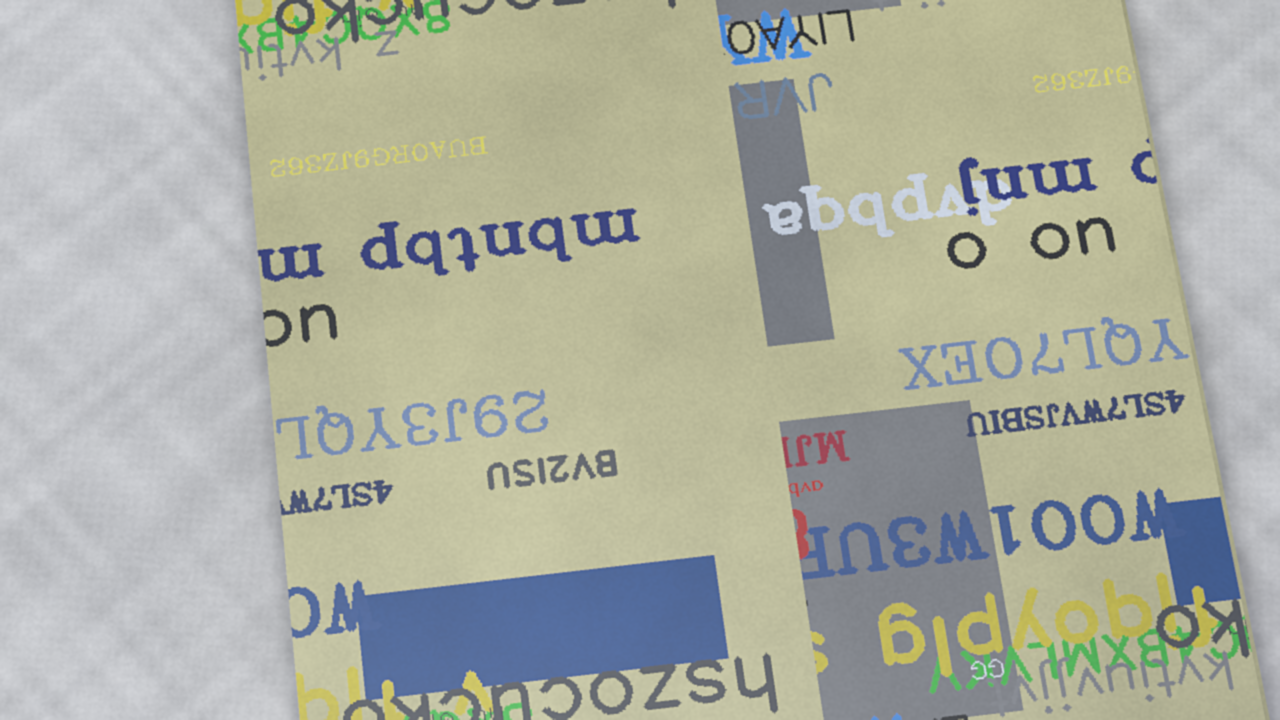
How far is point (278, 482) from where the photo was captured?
74.3 cm

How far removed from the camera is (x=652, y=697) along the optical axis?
724 mm

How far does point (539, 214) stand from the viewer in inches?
30.18

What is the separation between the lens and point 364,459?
74.5cm

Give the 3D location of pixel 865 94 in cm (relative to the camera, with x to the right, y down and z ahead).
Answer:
(4.3, -5.1, 77.7)

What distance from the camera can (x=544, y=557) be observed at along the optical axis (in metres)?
0.74

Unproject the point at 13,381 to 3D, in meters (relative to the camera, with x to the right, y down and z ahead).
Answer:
(-0.119, 0.004, 0.773)

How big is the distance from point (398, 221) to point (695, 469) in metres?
0.08

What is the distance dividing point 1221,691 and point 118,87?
247 mm

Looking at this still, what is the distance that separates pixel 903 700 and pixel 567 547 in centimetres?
6.7

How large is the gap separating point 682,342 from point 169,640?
0.11 meters

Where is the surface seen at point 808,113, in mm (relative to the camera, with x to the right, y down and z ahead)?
(32, -47, 776)

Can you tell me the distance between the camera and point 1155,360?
2.467ft

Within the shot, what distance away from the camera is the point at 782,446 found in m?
0.74

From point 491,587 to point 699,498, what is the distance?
4.1 cm

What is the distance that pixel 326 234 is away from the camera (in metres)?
0.77

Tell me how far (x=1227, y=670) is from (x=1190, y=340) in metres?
0.07

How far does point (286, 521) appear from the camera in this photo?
73.9 centimetres
